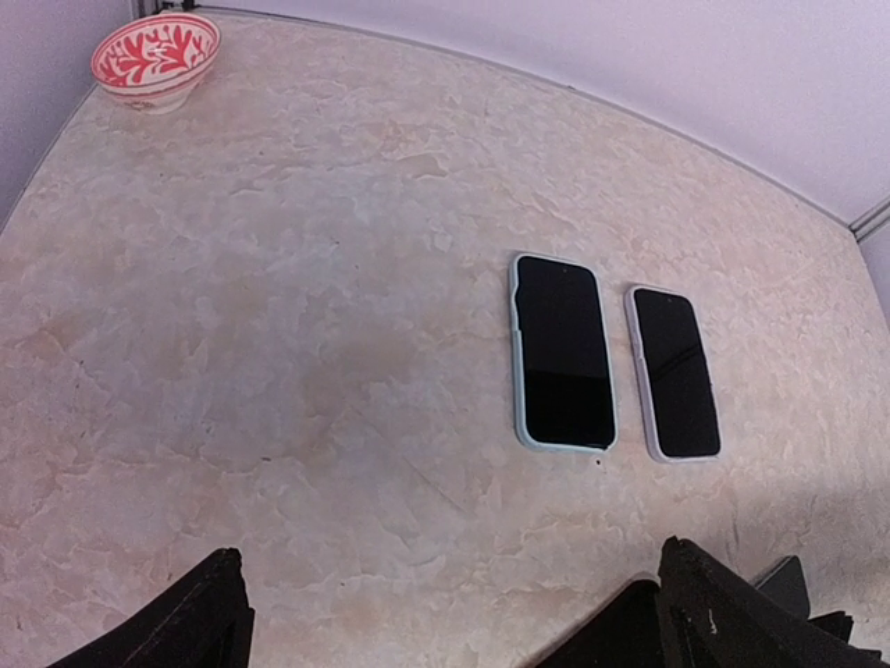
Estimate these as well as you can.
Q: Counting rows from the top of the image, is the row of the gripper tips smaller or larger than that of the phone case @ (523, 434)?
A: larger
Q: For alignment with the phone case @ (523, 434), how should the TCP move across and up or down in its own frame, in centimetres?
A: right 4.9 centimetres, then down 10.7 centimetres
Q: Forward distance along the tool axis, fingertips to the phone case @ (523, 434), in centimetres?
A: 18.8 centimetres
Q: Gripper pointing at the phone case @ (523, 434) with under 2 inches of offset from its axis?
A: no
